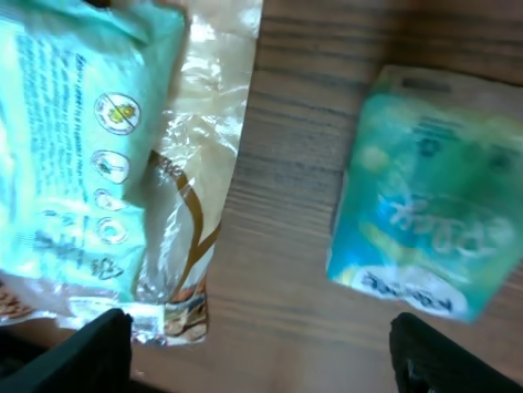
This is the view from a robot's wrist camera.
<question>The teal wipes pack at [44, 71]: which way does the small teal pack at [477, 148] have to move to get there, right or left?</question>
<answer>Left.</answer>
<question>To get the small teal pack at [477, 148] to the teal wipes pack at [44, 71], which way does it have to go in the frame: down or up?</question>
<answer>Up.</answer>
